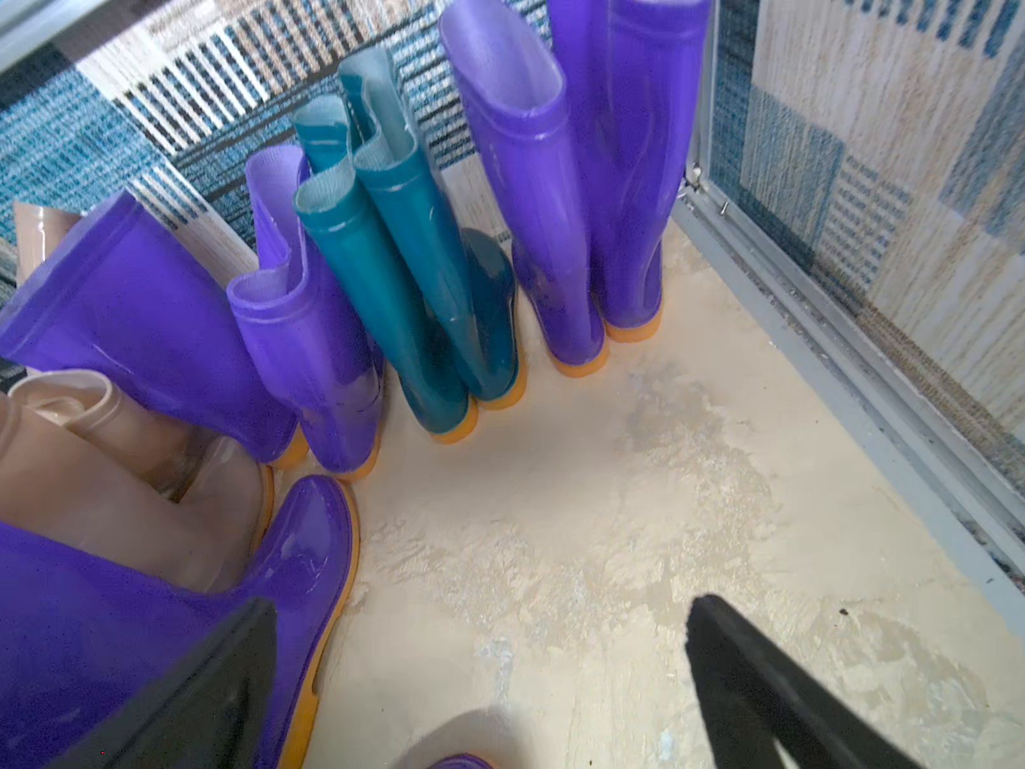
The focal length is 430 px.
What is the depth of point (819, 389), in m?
0.37
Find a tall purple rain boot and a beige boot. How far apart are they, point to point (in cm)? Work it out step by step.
Tall purple rain boot: at (22, 634), depth ~ 21.4 cm
Beige boot: at (154, 444), depth ~ 40.6 cm
Difference across the image ~ 10.1 cm
Depth difference = 40.6 - 21.4 = 19.2 cm
Distance = sqrt(difference across the image**2 + depth difference**2) = sqrt(10.1**2 + 19.2**2) = 21.7 cm
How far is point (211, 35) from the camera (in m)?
0.41
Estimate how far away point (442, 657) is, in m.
0.35
